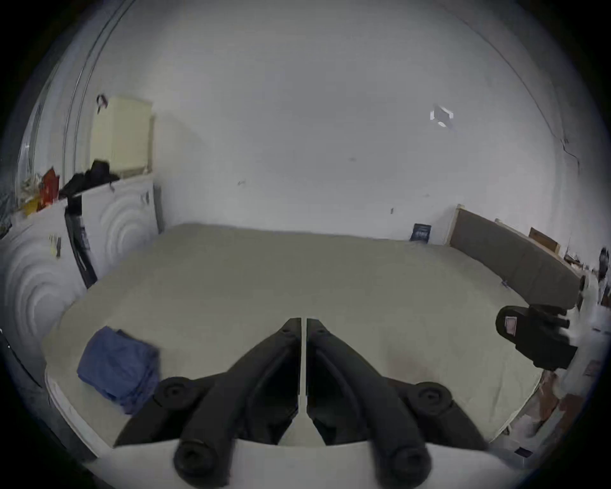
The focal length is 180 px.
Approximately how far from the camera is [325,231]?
1.146 meters

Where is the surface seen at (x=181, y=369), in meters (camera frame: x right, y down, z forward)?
(-0.253, 0.252, 0.251)

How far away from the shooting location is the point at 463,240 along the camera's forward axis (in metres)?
0.980

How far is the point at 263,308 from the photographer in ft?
1.524

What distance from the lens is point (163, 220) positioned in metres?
1.050

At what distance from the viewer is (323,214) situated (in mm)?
1104

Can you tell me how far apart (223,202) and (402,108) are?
131.2 centimetres

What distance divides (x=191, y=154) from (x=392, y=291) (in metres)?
1.308

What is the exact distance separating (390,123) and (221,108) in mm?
1039

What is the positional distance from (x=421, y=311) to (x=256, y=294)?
525 millimetres

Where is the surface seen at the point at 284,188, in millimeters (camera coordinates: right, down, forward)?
(-125, -336, 1032)

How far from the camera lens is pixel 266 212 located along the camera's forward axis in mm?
1080

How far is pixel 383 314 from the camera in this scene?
474mm

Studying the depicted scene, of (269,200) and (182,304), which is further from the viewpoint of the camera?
(269,200)

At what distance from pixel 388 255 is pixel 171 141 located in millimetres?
1514

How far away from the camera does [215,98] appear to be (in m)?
0.770

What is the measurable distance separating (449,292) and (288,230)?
3.065ft

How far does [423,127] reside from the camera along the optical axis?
2.906 ft

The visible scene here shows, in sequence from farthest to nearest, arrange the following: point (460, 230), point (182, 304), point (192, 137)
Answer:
point (460, 230)
point (192, 137)
point (182, 304)

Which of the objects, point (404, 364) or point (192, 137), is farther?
point (192, 137)

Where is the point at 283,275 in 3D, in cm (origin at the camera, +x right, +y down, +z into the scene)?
(-8.1, 10.7, 62.3)

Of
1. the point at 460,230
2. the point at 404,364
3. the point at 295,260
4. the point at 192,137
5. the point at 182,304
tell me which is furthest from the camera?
the point at 460,230
